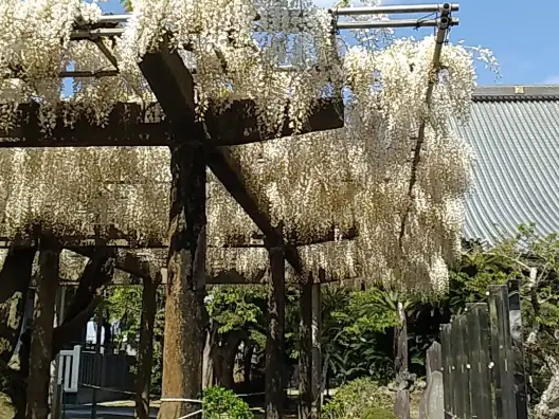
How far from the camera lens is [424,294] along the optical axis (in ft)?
33.7

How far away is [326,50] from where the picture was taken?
10.7 ft

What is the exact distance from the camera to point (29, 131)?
3738 mm

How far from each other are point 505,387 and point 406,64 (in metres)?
1.71

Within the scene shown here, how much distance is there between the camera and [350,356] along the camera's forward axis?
15.4 m

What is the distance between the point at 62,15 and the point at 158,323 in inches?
558

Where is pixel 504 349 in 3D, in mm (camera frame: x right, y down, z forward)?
(1107, 690, 3725)

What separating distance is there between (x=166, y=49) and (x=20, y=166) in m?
2.72

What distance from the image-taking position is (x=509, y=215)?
48.5 feet

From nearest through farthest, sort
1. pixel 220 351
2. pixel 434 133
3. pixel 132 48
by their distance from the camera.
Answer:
pixel 132 48 → pixel 434 133 → pixel 220 351

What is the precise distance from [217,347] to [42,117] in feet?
40.1

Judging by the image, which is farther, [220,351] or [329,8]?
[220,351]

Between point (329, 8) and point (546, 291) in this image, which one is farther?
point (546, 291)

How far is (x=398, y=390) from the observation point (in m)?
13.0

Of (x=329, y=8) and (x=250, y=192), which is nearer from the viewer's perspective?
(x=329, y=8)

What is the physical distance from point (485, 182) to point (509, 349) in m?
13.5

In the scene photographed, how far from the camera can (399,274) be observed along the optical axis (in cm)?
799

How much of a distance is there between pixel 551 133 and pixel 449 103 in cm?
1577

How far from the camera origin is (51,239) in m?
6.28

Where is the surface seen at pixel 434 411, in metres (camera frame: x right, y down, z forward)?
(2.50, 3.25, 12.22)

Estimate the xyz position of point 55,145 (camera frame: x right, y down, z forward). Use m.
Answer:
(-1.13, -0.32, 3.78)

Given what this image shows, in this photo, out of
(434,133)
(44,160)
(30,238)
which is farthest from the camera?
(30,238)

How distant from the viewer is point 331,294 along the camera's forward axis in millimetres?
13838
